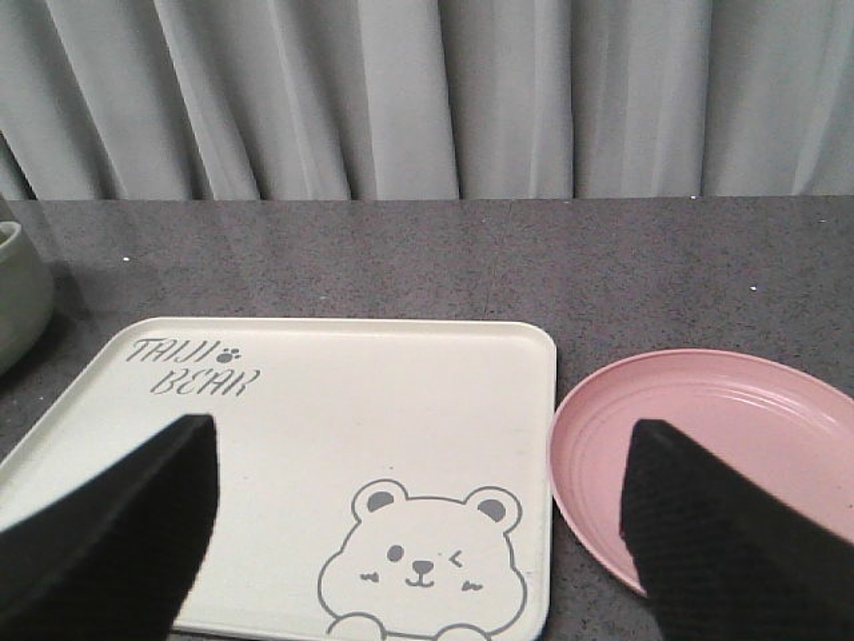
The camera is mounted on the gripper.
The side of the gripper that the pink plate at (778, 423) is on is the right.
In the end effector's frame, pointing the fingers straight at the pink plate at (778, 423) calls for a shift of 23 centimeters right and 15 centimeters down.
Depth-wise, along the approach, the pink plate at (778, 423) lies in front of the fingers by 26 centimeters.
